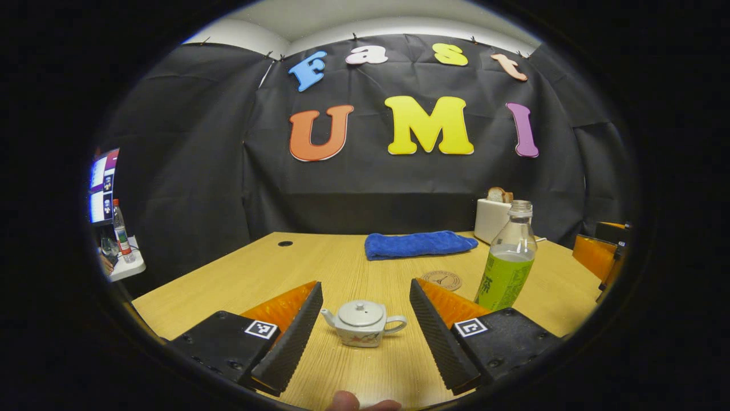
Report the depth value at the round brown coaster near (441,279). Use meters. Answer: 0.327
Distance of the teapot near (363,323) relative to the round brown coaster near (441,279)? Use meters. Answer: 0.244
Please report how much more distance separates the camera from the spot at pixel (372,329) than from the spot at pixel (429,289). Use meters. Answer: 0.021
What's the depth to the spot at pixel (286,126)? Use meters. Answer: 0.745
